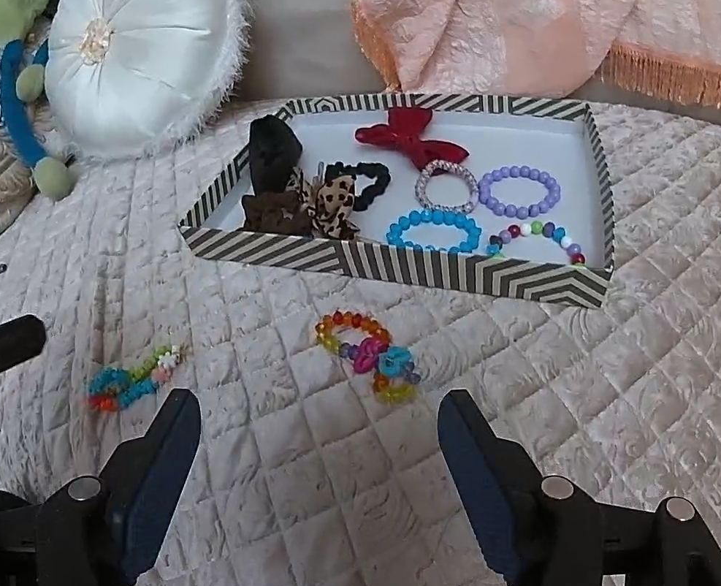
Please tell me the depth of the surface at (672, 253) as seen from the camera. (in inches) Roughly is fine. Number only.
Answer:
11
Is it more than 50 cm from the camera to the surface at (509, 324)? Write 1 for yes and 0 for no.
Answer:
0
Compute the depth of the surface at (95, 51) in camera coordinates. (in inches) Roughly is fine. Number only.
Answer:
20
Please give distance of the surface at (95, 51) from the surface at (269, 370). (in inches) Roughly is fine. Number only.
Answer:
22
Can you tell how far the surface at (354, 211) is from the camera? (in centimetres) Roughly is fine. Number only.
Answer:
37
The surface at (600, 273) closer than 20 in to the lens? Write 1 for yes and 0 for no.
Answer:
1
